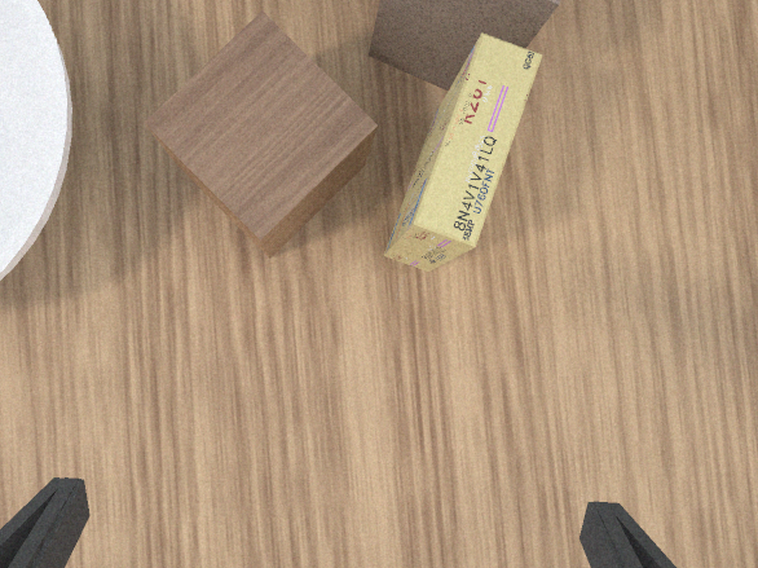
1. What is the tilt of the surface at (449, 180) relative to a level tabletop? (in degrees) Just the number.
0
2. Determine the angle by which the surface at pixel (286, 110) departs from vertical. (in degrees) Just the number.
90
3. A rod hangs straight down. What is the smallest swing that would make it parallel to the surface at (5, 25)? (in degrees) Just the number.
38
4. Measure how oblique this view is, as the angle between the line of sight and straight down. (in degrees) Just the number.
7
